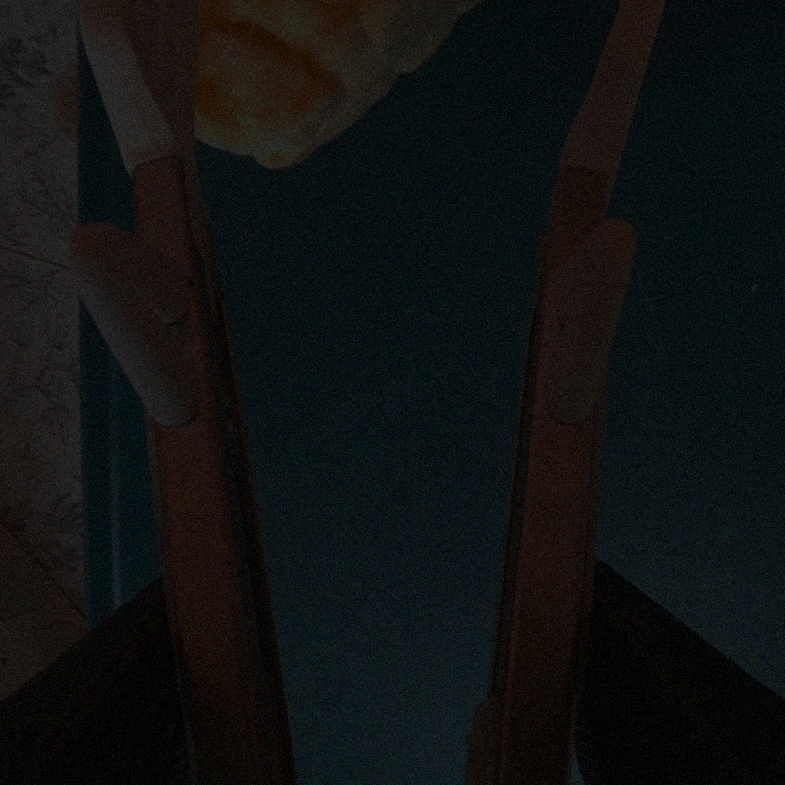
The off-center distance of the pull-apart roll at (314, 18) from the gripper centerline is 0.016 meters to the left.
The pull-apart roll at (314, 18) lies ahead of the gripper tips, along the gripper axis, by 0.118 meters.
